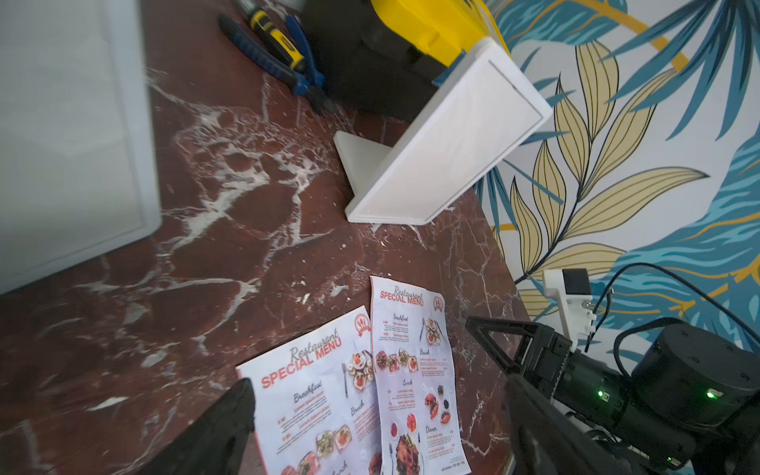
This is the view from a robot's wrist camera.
The menu at pixel x=410, y=339: still ahead of the fingertips after they advance 40 centimetres in the direction they face? (yes/no)
no
Which side would I find the screwdriver at pixel x=273, y=37 on relative to my fingers, left or right?
left
How far do I shift left or right to line up with the menu at pixel x=410, y=339?
4.0 centimetres to the right
If the end effector should aim straight at the toolbox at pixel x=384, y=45, what in-plane move is needed?
0.6 centimetres to the right / 13.5 centimetres up
how far till the fingertips are even with the toolbox
30.9 centimetres
In the wrist-mounted camera's frame, is an up or a down shift needed to point at the screwdriver at pixel x=273, y=37?
up
How much further along its pointing direction must the tool tip go to reach the level of the screwdriver at pixel x=273, y=37?
33.6 centimetres
